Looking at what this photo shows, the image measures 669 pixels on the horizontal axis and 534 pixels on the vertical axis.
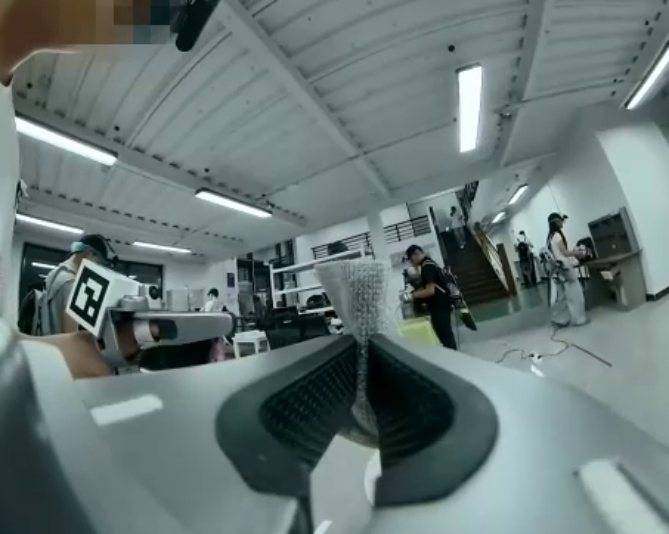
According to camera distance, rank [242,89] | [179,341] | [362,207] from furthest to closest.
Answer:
1. [362,207]
2. [242,89]
3. [179,341]

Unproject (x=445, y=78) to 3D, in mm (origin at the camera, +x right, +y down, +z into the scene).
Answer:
(1024, -1781, 1496)

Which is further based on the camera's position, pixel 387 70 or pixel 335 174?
pixel 335 174

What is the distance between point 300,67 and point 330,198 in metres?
2.617

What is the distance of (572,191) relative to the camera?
7.935 feet

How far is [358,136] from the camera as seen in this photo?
7.667 feet

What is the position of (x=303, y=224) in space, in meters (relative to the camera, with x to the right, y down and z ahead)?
(-0.663, -0.872, 4.648)

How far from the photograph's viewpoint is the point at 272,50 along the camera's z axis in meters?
1.091

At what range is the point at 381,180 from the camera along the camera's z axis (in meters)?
3.481

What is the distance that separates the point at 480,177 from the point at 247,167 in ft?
12.286

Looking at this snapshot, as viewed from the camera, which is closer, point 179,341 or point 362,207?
point 179,341

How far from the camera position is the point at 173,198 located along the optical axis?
307.7 centimetres

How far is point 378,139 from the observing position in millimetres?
2427

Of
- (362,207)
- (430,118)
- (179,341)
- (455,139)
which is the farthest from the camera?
(362,207)

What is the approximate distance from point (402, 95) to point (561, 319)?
3573 mm

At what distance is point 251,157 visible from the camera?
2487 mm

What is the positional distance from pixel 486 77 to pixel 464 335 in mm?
3600

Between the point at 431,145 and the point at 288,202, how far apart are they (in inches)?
102.81

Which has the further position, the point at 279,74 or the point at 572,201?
the point at 572,201

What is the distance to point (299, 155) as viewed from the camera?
2.602 metres

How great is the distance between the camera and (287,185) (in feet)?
10.754

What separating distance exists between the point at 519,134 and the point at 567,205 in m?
1.829

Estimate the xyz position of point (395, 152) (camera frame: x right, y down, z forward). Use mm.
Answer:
(816, -1573, 2732)
